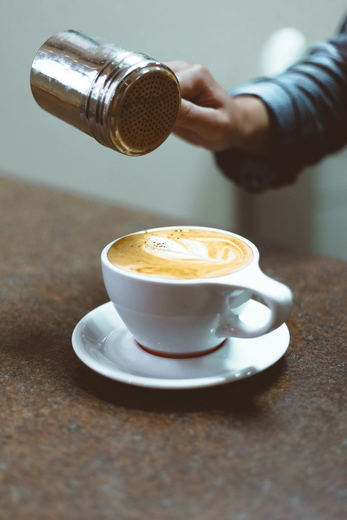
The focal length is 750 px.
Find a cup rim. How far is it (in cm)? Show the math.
Position in the image: (179, 279)
Opposite edges: (102, 262), (258, 254)
Size in the image = sqrt((258 - 102)**2 + (262 - 254)**2) = 156 px
Real size ~ 9.8 cm
Depth = focal length * real size / size in the image = 750 * 9.8 / 156 = 47.1 cm
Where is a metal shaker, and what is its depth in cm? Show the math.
Position in the image: (106, 91)
Opposite edges: (35, 57), (174, 123)
Size in the image = sqrt((174 - 35)**2 + (123 - 57)**2) = 154 px
Real size ~ 10.8 cm
Depth = focal length * real size / size in the image = 750 * 10.8 / 154 = 52.6 cm
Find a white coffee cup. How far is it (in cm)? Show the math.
Position in the image: (193, 305)
Opposite edges: (115, 305), (291, 302)
Size in the image = sqrt((291 - 115)**2 + (305 - 302)**2) = 176 px
Real size ~ 11.1 cm
Depth = focal length * real size / size in the image = 750 * 11.1 / 176 = 47.3 cm
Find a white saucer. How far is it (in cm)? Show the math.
Position in the image: (167, 372)
Opposite edges: (74, 348), (281, 356)
Size in the image = sqrt((281 - 74)**2 + (356 - 348)**2) = 207 px
Real size ~ 13.8 cm
Depth = focal length * real size / size in the image = 750 * 13.8 / 207 = 50.0 cm
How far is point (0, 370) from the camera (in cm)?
51.1
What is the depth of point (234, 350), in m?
0.51
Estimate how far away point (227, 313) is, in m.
0.48
